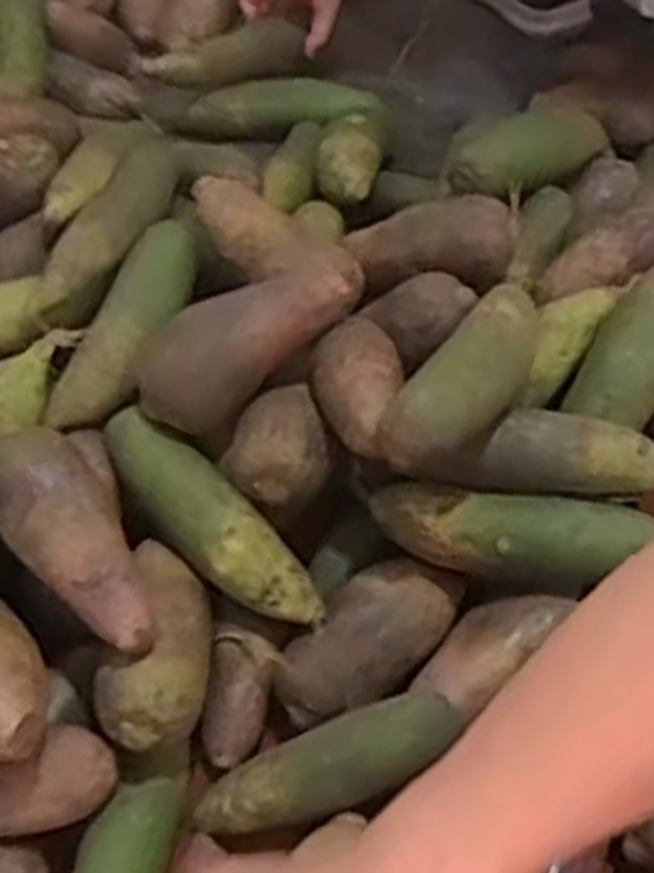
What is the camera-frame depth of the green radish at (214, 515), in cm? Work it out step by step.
Edges: (111, 417), (312, 625)
Real size across the line of sight ~ 19.9 cm
Apparent size = sqrt((312 - 111)**2 + (625 - 417)**2) = 289 px
Focal length ~ 1120 px
Depth = focal length * real size / apparent size = 1120 * 19.9 / 289 = 77.1 cm
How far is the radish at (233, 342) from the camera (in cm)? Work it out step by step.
Edges: (158, 421), (325, 269)
Real size across the line of sight ~ 15.7 cm
Apparent size = sqrt((325 - 158)**2 + (421 - 269)**2) = 226 px
Depth = focal length * real size / apparent size = 1120 * 15.7 / 226 = 77.8 cm
